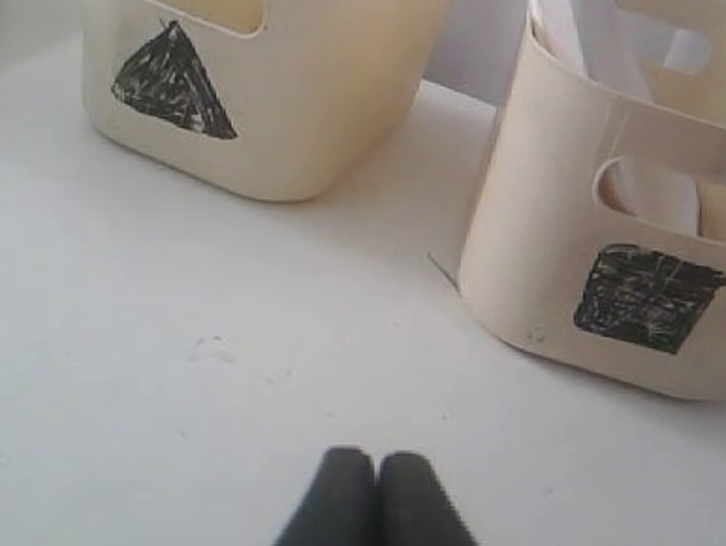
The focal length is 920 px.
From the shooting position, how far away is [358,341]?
0.426 m

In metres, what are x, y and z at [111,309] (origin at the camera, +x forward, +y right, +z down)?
(0.407, -0.109, 0.016)

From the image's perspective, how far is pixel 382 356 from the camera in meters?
0.421

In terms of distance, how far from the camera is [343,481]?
111mm

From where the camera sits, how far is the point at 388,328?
0.441 metres

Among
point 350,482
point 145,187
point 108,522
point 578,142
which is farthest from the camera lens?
point 145,187

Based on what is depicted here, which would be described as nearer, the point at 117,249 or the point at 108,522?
the point at 108,522

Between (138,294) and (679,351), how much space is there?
0.251 metres

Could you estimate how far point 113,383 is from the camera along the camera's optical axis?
14.45 inches

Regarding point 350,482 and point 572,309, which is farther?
point 572,309

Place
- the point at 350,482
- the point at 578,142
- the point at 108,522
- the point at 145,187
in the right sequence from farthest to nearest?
the point at 145,187, the point at 578,142, the point at 108,522, the point at 350,482

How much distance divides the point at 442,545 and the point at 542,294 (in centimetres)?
34.8

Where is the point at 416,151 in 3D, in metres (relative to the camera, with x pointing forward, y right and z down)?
(0.619, 0.036, -0.081)

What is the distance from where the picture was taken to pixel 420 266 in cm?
49.5

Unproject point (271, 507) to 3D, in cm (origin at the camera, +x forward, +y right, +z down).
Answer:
(33.0, -3.2, 8.3)

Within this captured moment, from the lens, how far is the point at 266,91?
1.529 feet

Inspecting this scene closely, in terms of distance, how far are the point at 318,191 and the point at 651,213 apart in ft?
0.657

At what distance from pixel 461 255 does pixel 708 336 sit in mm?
130

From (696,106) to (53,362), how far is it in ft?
1.414

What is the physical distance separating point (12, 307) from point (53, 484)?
105 millimetres

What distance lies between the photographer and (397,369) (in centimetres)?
41.5

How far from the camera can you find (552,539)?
1.138 feet
